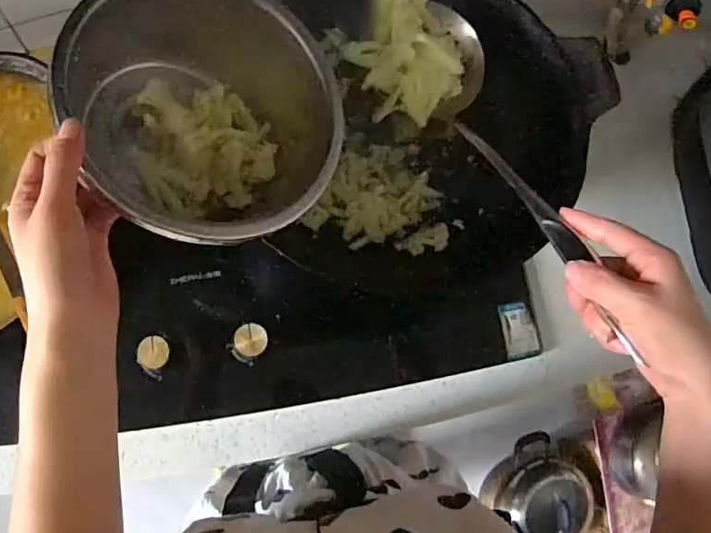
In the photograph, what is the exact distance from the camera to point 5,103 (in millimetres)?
489

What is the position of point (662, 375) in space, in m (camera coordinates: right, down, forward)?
(0.178, 0.062, 0.293)

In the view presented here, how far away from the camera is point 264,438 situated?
23.47 inches

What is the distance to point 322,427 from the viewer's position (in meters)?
0.61

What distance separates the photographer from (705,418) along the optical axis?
27.6 centimetres

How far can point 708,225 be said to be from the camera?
0.65 m

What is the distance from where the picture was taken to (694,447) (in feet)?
0.93

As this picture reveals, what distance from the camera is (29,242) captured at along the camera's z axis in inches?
10.96

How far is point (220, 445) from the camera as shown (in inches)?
23.08

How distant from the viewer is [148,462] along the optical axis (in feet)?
1.90
